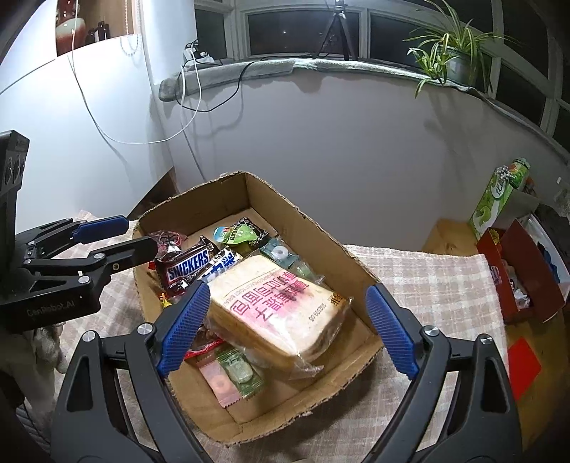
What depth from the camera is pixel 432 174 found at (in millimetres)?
524

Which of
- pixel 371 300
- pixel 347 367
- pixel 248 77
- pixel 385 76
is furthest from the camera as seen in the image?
pixel 248 77

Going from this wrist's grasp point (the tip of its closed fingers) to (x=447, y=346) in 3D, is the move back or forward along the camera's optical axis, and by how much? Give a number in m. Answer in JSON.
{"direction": "back", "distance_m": 0.073}

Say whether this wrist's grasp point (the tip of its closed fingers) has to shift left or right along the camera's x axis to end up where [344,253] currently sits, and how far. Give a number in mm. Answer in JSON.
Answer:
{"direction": "right", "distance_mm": 48}

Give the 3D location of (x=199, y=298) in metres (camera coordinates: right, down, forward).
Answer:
(-0.043, 0.037, 0.099)

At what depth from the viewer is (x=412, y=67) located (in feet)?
2.69

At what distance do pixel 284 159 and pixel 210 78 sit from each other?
0.32 meters

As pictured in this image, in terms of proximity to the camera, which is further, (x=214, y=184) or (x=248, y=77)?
(x=248, y=77)

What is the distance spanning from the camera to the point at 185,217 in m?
0.27

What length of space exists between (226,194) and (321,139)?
1.180 ft

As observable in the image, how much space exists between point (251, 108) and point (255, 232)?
415 millimetres

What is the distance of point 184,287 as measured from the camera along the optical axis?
0.19m

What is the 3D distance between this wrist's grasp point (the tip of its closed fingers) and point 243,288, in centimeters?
5.4

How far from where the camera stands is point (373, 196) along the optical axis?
0.62 meters

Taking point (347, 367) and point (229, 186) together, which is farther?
point (229, 186)

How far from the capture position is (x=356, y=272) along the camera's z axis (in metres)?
0.17

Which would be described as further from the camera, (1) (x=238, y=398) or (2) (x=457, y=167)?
(2) (x=457, y=167)

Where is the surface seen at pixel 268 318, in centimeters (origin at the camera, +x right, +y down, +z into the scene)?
(-1.2, 6.5, 14.3)

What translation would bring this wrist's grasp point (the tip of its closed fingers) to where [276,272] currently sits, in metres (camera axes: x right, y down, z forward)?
(-0.010, 0.006, 0.065)

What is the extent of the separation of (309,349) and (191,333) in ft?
0.27

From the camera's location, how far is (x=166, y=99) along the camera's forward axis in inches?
20.13

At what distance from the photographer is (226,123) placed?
562 millimetres

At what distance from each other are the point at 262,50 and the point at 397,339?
1.40 m

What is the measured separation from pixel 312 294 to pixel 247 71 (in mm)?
531

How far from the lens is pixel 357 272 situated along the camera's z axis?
173mm

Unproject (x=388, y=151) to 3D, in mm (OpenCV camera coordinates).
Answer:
(271, -197, 518)

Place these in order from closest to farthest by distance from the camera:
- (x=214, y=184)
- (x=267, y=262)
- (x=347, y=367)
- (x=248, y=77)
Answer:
(x=347, y=367) < (x=267, y=262) < (x=214, y=184) < (x=248, y=77)
